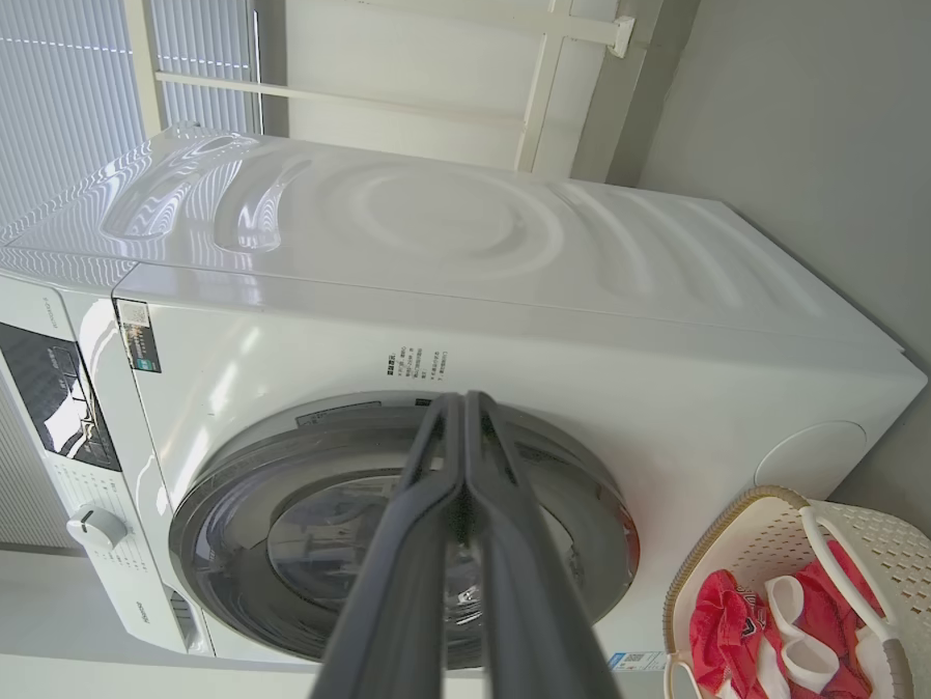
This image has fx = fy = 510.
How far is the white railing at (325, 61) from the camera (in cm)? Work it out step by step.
Physical span ≈ 92.1 cm
Endpoints: (134, 61), (558, 61)
Span in the image = 558 - 134 = 424 px
Distance = focal length * physical span / span in the image = 510 * 92.1 / 424 = 110.8 cm
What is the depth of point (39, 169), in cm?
136.3
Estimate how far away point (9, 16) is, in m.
1.157
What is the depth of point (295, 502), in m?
0.508
